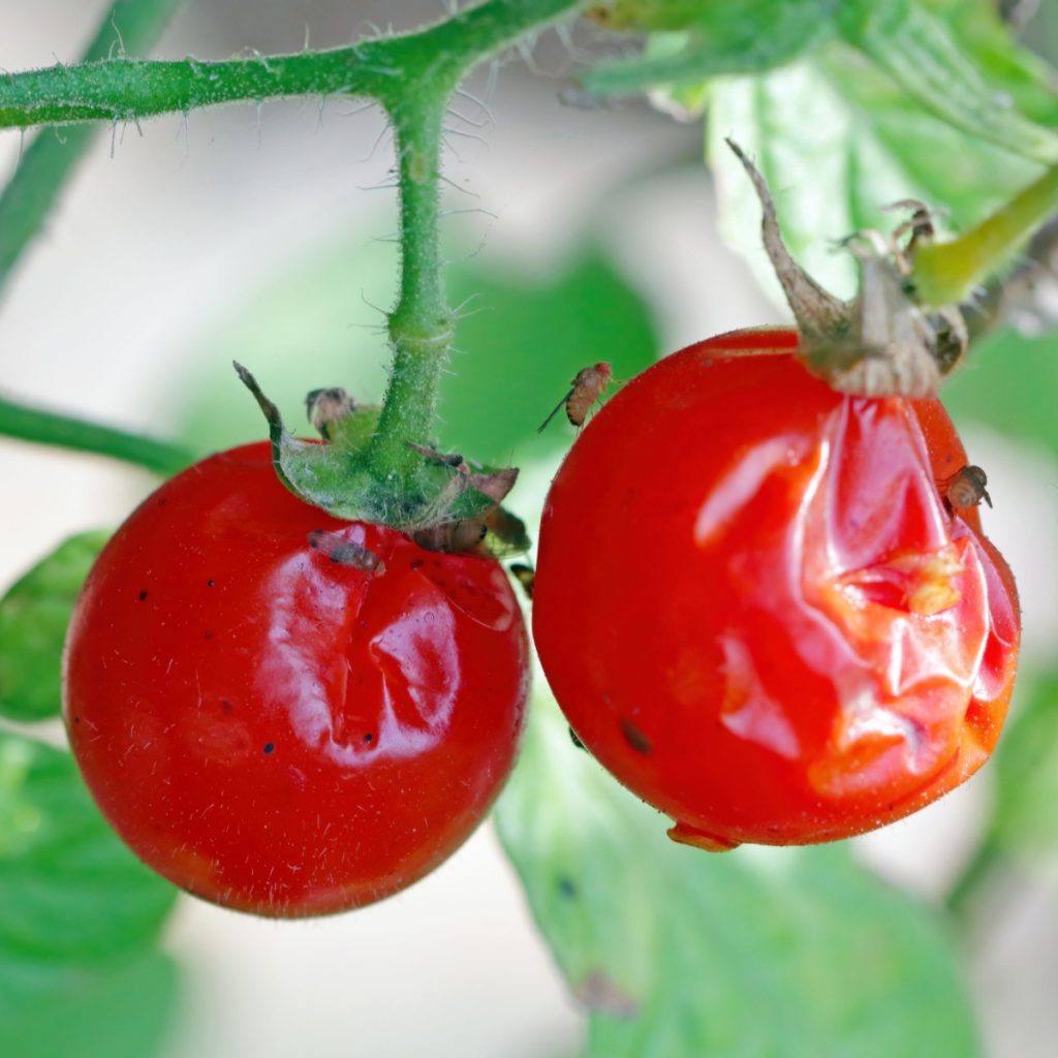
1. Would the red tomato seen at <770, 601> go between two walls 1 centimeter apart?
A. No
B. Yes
A
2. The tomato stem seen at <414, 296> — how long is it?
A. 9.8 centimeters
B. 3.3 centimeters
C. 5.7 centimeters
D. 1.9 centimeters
D
